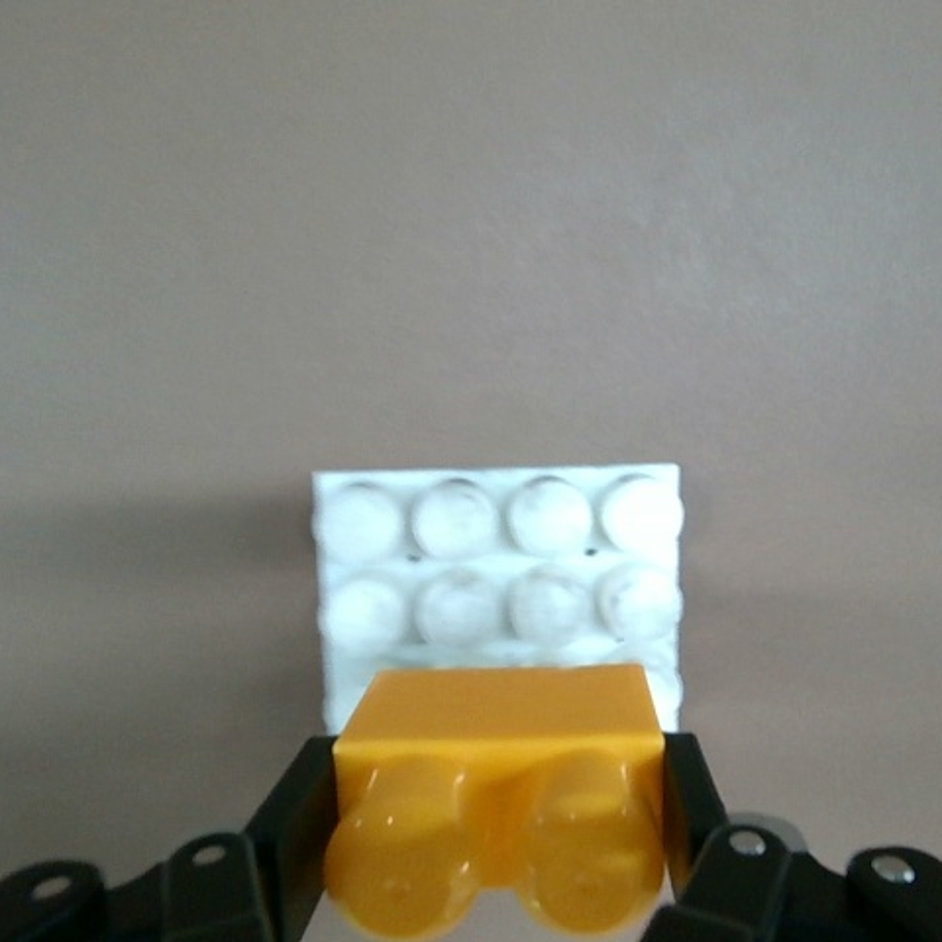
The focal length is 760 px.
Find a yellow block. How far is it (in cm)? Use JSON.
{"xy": [499, 776], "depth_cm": 13.8}
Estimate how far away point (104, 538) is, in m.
0.26
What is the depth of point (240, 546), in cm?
26.8
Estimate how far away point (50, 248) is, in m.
0.25
